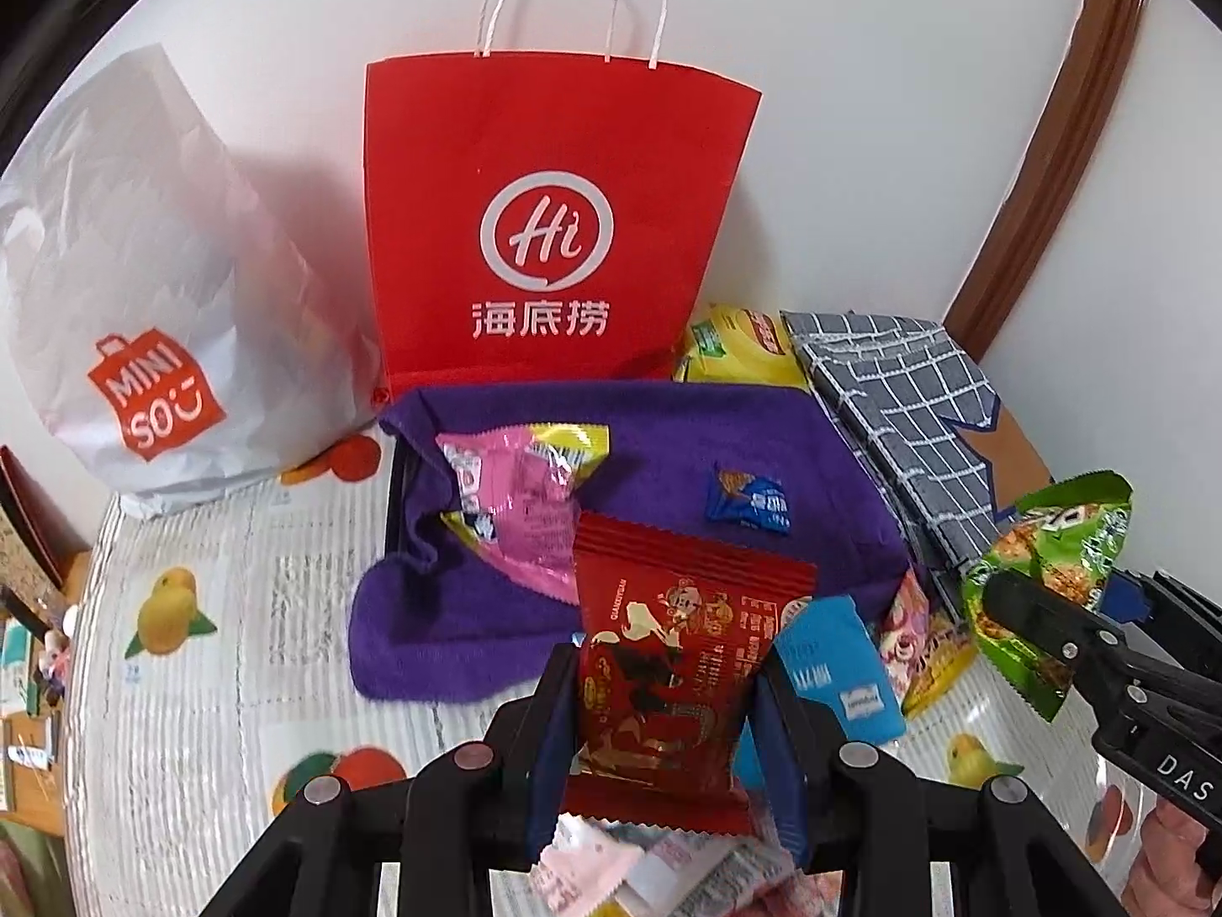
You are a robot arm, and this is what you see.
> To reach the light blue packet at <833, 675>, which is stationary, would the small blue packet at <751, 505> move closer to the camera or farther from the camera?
Closer.
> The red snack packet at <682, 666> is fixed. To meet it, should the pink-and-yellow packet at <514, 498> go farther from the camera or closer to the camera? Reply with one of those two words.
Closer.
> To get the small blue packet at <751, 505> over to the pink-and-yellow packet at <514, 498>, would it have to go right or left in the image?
Left.
